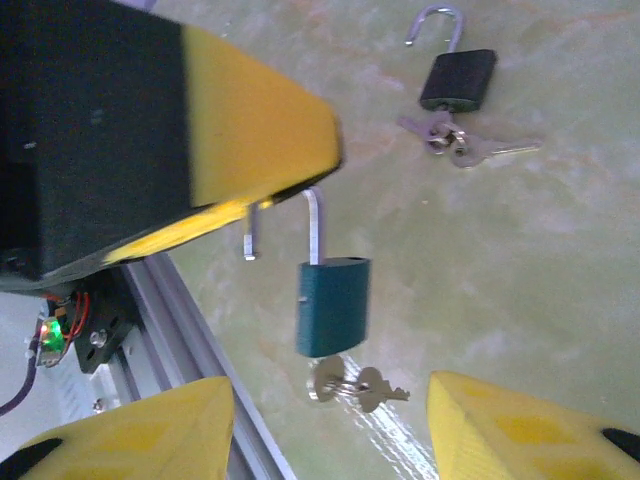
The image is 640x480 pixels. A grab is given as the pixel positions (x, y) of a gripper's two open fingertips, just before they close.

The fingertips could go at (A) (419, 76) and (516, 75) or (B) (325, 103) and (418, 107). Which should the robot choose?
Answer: A

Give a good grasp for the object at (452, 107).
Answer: [[406, 98], [507, 103]]

